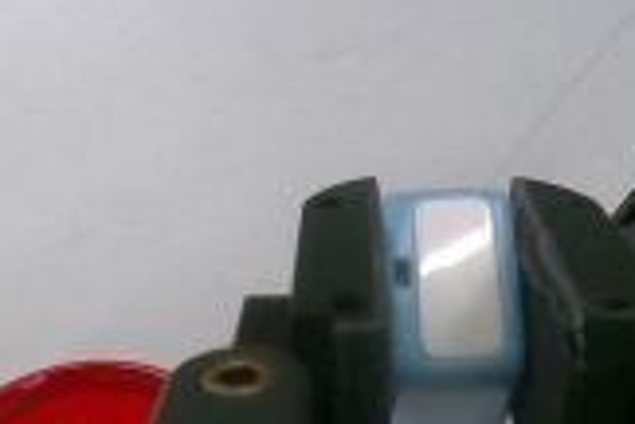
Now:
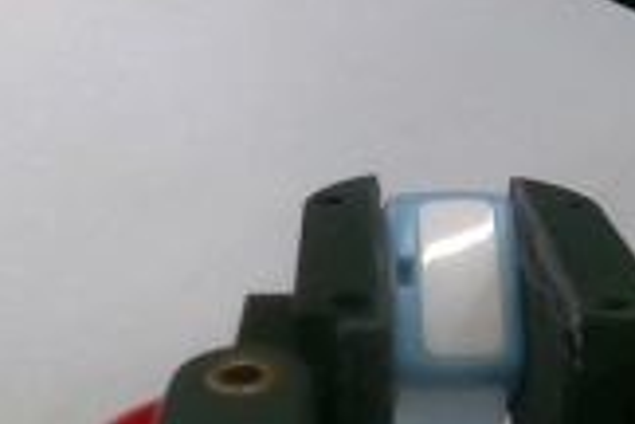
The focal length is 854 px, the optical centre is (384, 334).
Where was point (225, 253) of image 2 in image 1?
[122, 204]
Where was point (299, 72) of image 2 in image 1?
out of view
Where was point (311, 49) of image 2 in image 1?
out of view
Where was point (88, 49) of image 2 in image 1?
out of view
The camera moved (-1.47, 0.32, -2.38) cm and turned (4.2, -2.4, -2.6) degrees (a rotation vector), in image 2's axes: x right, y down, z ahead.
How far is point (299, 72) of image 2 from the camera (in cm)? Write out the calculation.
In image 1: out of view, so can't triangulate
Depth: about 37.7 cm
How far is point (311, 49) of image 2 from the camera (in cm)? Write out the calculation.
In image 1: out of view, so can't triangulate
Depth: about 39.1 cm
